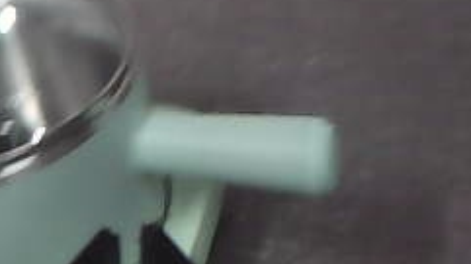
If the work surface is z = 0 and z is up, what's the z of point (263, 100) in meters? Measured up from the work surface, point (263, 100) is at 0.000 metres.
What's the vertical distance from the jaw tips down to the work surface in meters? The fingertips are 0.252 metres off the work surface.
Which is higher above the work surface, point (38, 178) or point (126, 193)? Of point (38, 178) and point (126, 193), point (38, 178) is higher.
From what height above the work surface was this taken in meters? The lens's height over the work surface is 0.340 metres.
